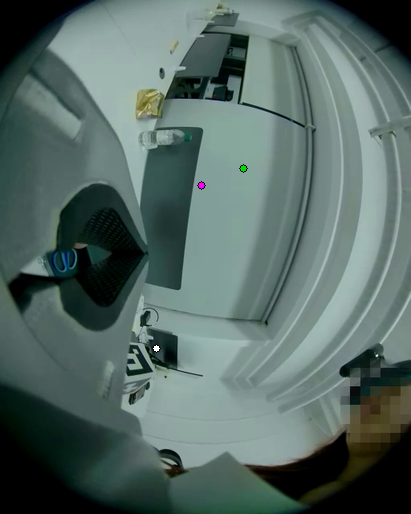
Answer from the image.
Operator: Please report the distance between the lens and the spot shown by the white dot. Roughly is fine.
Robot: The depth of the spot shown by the white dot is 87 cm.
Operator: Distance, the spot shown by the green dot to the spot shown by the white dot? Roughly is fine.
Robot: The distance from the spot shown by the green dot to the spot shown by the white dot is 157 cm.
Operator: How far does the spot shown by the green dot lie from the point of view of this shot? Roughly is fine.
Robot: The estimated depth of the spot shown by the green dot from the camera is 68 cm.
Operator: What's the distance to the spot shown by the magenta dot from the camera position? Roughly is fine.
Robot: Relative to the camera, the spot shown by the magenta dot sits at a depth of 72 cm.
